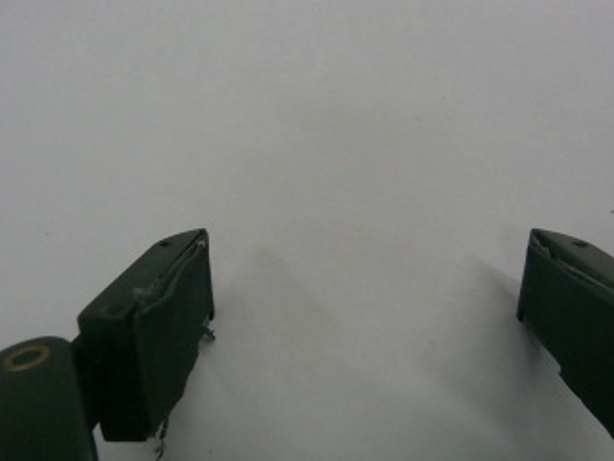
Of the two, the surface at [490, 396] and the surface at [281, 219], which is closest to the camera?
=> The surface at [490, 396] is in front.
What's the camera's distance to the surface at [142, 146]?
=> Roughly 5.3 inches.
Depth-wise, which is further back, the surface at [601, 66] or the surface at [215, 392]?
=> The surface at [601, 66].
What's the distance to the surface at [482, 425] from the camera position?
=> It's 3.6 inches away.
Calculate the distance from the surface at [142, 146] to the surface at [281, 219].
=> Estimated: 2.1 inches.
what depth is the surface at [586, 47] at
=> 5.9 inches or so.
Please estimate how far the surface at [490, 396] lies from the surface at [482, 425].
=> That's roughly 0.3 inches.
